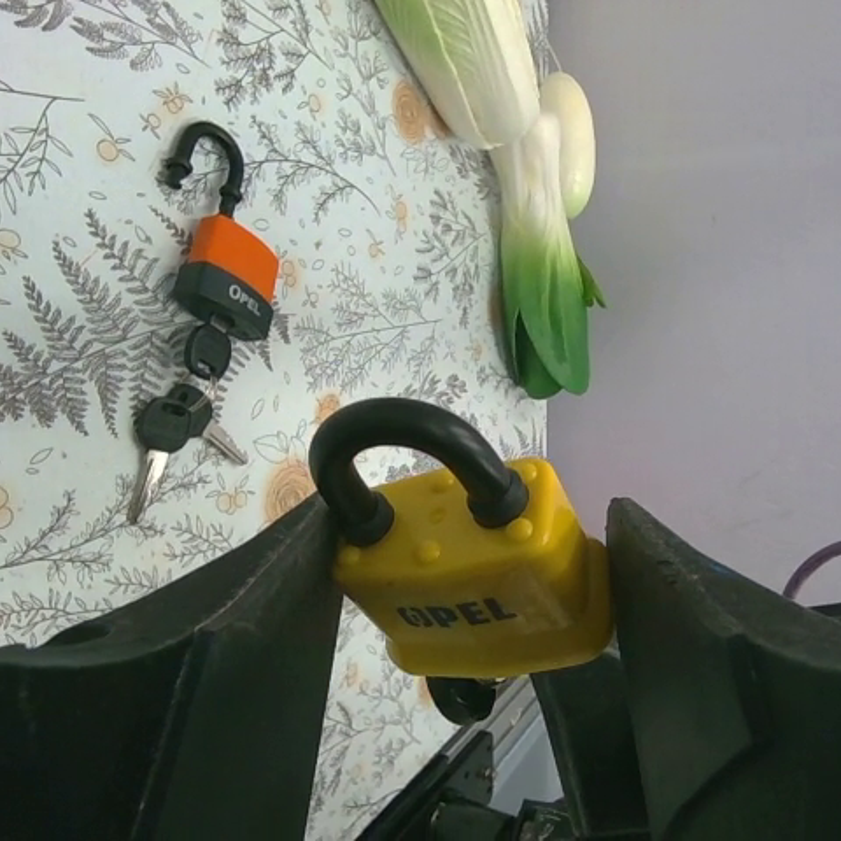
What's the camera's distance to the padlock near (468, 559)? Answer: 117 mm.
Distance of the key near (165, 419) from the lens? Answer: 289 mm.
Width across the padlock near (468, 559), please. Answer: 44 mm.
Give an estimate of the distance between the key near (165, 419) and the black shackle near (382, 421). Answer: 221 mm.
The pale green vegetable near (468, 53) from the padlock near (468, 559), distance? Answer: 390 mm.
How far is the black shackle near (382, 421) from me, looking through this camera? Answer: 102 mm.
